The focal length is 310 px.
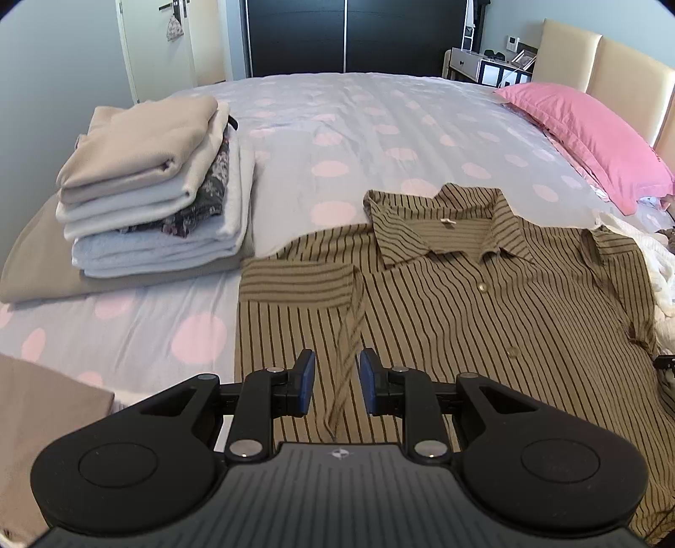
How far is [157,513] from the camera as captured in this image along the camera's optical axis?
0.04 metres

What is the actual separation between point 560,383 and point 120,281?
0.58 metres

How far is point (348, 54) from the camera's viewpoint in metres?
1.77

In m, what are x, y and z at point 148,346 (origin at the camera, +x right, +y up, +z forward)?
(-0.234, -0.080, 0.326)

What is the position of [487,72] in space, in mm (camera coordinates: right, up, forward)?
(768, 1103, 1295)

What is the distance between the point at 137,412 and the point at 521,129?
46.31 inches

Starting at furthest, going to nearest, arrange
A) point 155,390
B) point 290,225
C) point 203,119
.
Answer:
point 290,225
point 203,119
point 155,390

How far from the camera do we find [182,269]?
0.37 meters

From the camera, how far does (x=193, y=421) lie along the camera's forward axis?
66mm

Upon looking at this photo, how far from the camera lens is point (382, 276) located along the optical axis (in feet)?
1.28

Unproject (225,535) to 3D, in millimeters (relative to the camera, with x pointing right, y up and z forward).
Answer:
(-19, -41, 36)

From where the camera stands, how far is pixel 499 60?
1.35 metres

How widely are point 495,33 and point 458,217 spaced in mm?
2064

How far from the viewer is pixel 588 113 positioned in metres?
0.71

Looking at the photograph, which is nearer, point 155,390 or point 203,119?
point 155,390

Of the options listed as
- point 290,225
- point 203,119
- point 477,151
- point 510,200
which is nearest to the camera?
point 203,119

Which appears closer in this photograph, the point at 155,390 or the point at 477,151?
the point at 155,390

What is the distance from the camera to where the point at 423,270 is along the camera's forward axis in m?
0.40

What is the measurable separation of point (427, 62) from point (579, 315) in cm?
216.4

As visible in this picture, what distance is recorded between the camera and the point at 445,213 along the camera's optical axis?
0.49m

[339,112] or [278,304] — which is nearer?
[278,304]

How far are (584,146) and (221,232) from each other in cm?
102.5

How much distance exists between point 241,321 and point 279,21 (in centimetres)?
217.6
